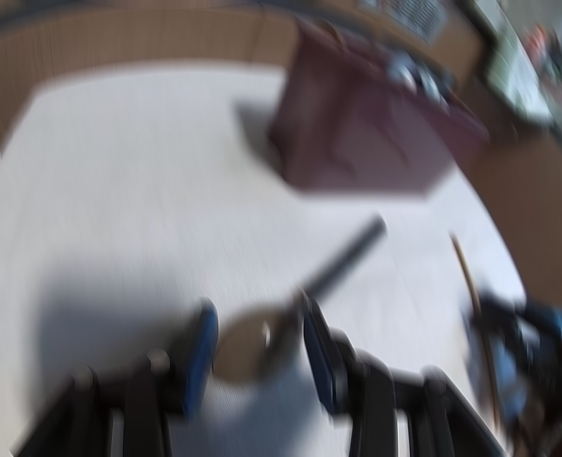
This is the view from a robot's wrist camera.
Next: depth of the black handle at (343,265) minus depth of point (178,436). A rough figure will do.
About 0.08 m further away.

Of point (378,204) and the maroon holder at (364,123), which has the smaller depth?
Looks like the maroon holder at (364,123).

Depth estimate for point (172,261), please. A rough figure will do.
Maybe 0.13 m.

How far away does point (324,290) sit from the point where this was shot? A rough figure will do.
I'd say 0.15 m.

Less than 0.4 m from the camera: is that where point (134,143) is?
Yes.

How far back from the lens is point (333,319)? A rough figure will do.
That's 0.14 m.

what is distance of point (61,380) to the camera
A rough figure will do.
About 0.07 m from the camera.

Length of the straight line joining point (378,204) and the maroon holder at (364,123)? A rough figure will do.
Somewhere around 0.09 m.

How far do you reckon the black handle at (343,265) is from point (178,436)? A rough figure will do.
Somewhere around 0.13 m.

